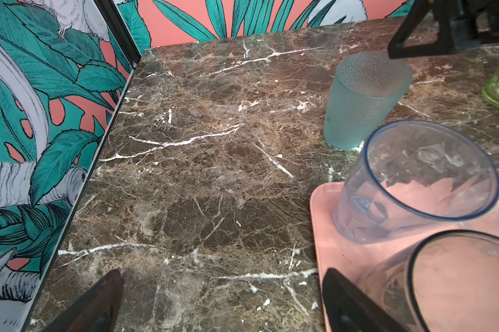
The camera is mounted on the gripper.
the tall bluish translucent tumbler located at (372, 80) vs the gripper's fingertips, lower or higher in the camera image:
Higher.
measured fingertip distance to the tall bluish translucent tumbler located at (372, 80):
27.3 centimeters.
